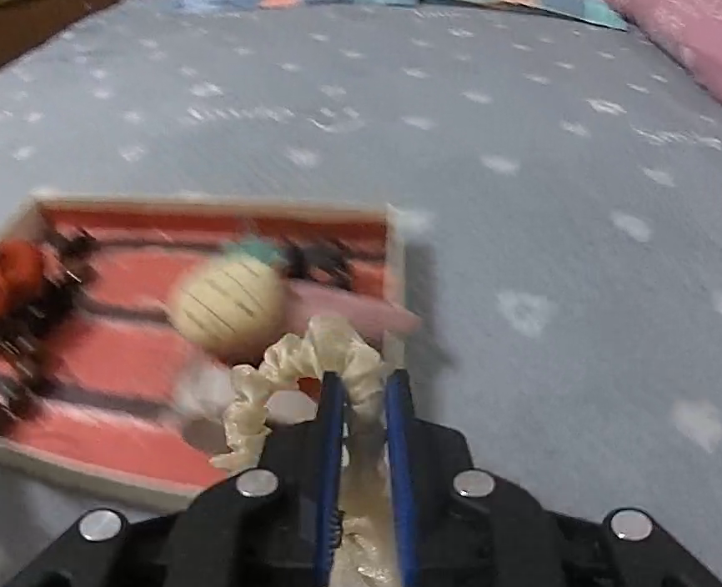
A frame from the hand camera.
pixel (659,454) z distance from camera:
245 mm
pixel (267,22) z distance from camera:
1065 mm
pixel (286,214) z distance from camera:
390 mm
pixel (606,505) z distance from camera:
227 mm
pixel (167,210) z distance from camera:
396 mm
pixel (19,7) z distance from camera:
1411 mm
